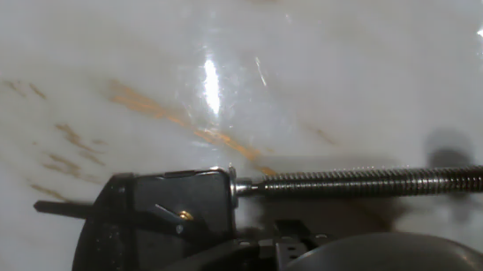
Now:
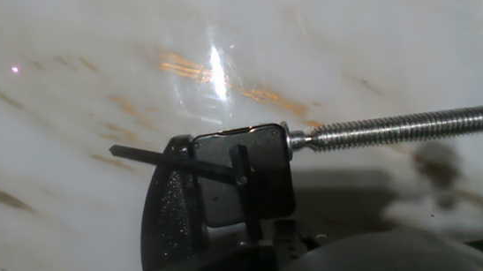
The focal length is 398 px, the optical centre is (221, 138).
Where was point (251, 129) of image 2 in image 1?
[195, 173]
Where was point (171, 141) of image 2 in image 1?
[111, 179]
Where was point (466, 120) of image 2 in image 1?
[420, 182]
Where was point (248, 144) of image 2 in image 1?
[190, 188]
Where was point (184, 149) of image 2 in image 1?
[123, 189]
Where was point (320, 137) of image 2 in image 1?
[266, 186]
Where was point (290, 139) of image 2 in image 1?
[234, 187]
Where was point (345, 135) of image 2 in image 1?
[292, 187]
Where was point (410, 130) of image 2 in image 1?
[360, 186]
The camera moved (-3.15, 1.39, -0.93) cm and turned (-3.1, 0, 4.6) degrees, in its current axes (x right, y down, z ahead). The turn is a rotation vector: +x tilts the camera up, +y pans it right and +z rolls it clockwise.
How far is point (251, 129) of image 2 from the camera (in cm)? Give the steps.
Same point in image 1: (195, 173)
Lens distortion: small
With the camera's turn undone = (195, 173) rotated by (3.1, 0, -4.6) degrees = (197, 153)
Disparity in x = 197 - 251 = -54 px
Pixels from centre = 197 - 221 = -24 px
Depth = (focal length × move right - pixels from centre × move ahead) / disparity = (398 × (-3.15) - (-24) × (-0.93)) / (-54) = (-1253.7 - 22.32) / (-54) = -1276.02 / (-54) = 23.6 cm
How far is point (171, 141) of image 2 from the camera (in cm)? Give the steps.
Same point in image 1: (111, 179)
Lens distortion: small
With the camera's turn undone = (111, 179) rotated by (3.1, 0, -4.6) degrees = (114, 166)
Disparity in x = 114 - 171 = -57 px
Pixels from centre = 114 - 221 = -107 px
Depth = (focal length × move right - pixels from centre × move ahead) / disparity = (398 × (-3.15) - (-107) × (-0.93)) / (-57) = (-1253.7 - 99.51) / (-57) = -1353.21 / (-57) = 23.7 cm
